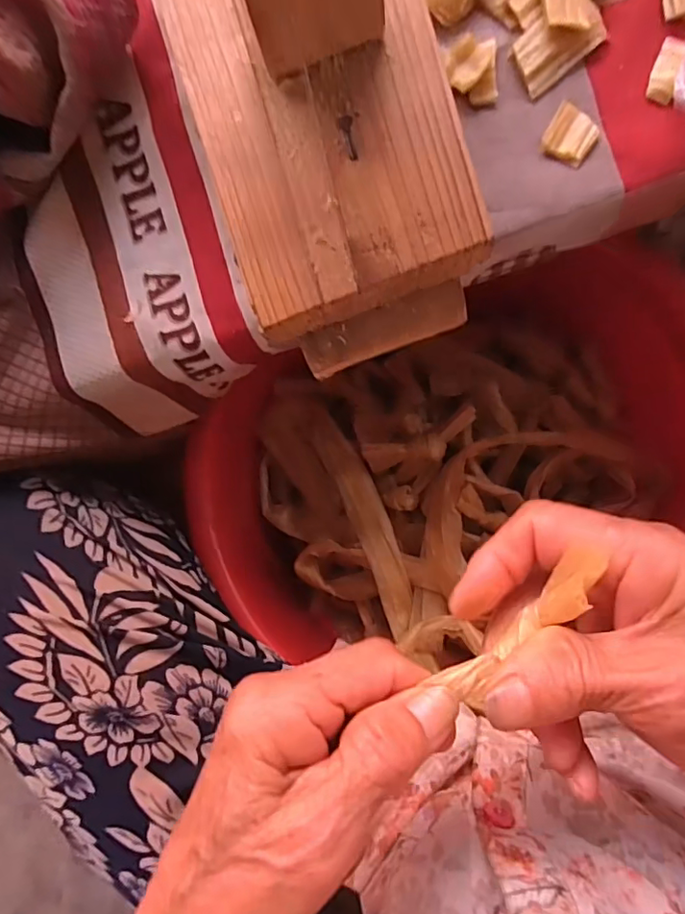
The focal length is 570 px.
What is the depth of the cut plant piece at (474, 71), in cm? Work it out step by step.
Opposite edges: (471, 34), (471, 106)
Physical span ≈ 2.9 cm
Span in the image = 106 − 34 = 72 px
Distance from the camera = focal length × physical span ÷ span in the image = 570 × 2.9 ÷ 72 = 23.0 cm
